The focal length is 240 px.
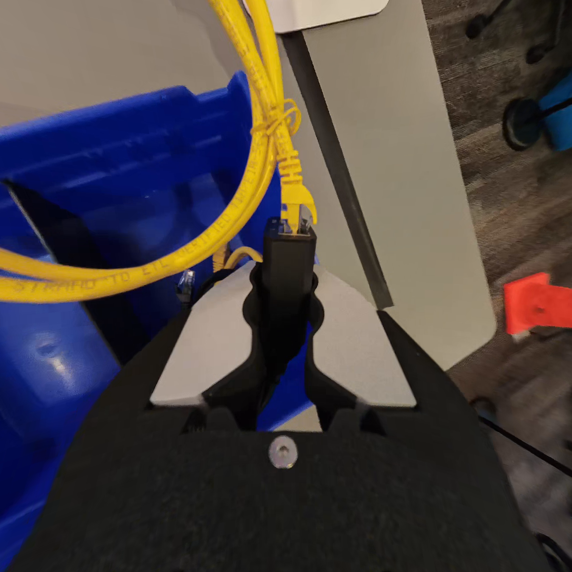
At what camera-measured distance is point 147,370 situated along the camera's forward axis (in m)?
0.07

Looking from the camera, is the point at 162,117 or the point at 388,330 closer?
the point at 388,330

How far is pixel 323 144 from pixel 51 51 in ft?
0.78

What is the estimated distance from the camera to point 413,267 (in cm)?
31.0

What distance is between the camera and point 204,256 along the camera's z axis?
8.5 centimetres

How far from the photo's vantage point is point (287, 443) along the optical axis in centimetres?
5.1

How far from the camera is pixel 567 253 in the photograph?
142.9 centimetres

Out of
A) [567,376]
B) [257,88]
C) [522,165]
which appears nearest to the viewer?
[257,88]

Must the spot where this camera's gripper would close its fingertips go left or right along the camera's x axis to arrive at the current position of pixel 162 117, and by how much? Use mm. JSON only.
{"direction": "left", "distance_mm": 72}

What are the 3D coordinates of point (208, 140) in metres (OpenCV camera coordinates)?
(-0.059, -0.110, 0.181)

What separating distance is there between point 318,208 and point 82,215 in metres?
0.22

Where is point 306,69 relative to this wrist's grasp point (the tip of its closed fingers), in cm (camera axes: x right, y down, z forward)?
(2.1, -21.1, 10.3)

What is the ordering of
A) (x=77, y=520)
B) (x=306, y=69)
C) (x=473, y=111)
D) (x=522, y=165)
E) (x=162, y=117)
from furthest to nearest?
(x=522, y=165)
(x=473, y=111)
(x=306, y=69)
(x=162, y=117)
(x=77, y=520)

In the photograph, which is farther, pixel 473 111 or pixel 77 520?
pixel 473 111

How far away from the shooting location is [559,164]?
132.2 cm

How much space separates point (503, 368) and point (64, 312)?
6.290 ft

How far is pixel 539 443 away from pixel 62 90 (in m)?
2.57

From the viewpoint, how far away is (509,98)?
1174 mm

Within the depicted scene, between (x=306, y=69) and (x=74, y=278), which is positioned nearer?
(x=74, y=278)

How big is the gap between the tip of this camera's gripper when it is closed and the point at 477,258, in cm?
33.6

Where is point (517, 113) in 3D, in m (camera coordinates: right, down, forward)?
(1.124, -0.835, 1.165)

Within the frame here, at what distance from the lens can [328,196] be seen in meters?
0.27

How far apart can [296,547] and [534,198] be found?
1.92 m

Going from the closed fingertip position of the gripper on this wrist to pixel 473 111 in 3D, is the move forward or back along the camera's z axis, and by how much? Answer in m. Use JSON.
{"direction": "forward", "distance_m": 0.983}

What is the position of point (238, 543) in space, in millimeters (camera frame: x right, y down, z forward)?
(-8, 41, 38)

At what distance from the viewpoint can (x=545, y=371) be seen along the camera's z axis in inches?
58.85

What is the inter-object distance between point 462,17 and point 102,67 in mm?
1602
